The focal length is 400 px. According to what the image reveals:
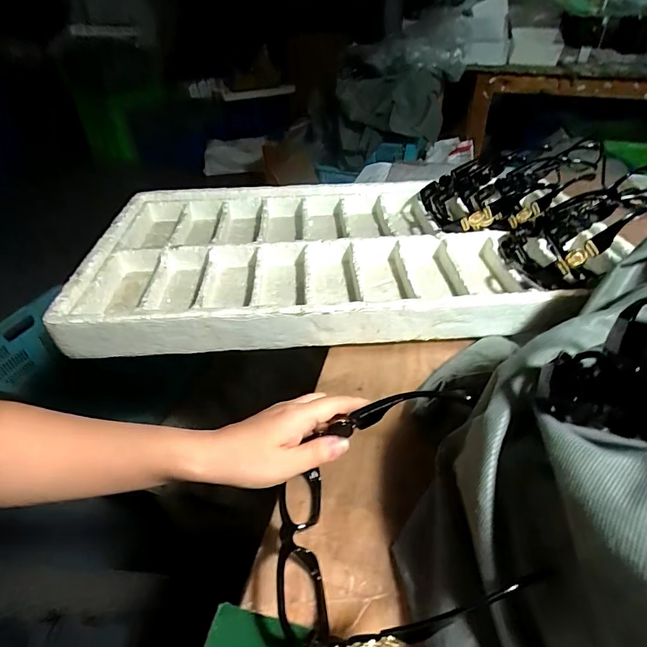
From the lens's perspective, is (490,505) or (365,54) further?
(365,54)

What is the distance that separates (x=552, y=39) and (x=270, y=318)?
241.8cm

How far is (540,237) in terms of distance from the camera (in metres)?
0.569

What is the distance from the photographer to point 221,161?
7.636 ft

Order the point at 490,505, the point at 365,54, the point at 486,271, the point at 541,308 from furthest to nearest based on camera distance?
the point at 365,54 → the point at 486,271 → the point at 541,308 → the point at 490,505

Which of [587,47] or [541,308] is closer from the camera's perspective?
[541,308]

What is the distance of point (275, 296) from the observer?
0.531m

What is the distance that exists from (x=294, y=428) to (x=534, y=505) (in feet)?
0.537

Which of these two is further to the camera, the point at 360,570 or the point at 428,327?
the point at 428,327

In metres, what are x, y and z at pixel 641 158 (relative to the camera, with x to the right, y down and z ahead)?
(1.634, -0.851, 2.078)

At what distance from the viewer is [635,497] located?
0.608ft

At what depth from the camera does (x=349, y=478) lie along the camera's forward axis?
350 millimetres

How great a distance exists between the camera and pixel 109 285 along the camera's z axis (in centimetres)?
52.0

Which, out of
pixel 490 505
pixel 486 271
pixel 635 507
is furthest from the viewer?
pixel 486 271

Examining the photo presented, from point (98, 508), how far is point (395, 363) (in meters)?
0.991

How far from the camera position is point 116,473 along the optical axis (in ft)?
0.956

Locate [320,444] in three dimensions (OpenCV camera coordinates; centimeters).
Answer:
(-0.2, 9.5, 31.5)

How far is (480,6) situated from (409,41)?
0.507 m

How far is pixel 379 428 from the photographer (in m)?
0.386

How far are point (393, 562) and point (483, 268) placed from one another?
1.359ft

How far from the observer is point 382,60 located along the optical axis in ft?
5.120

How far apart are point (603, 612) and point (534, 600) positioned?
3.4 centimetres

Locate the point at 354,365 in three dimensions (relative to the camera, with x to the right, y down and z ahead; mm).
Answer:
(34, 47, 450)
